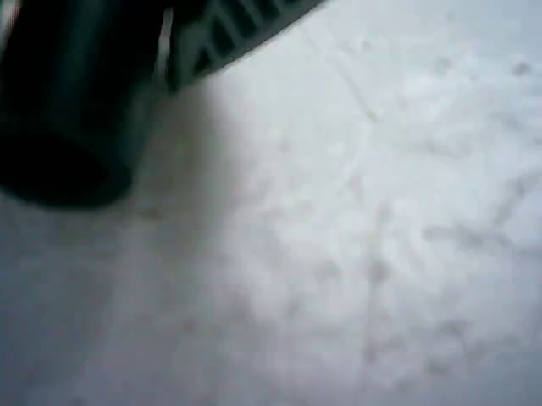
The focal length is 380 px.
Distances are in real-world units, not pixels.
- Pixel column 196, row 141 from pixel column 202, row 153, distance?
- 0.4 centimeters
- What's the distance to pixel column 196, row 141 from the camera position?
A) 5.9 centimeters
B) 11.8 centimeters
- B
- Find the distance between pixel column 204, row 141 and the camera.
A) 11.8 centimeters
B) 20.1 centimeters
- A
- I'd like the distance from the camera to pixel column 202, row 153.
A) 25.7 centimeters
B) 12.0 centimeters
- B
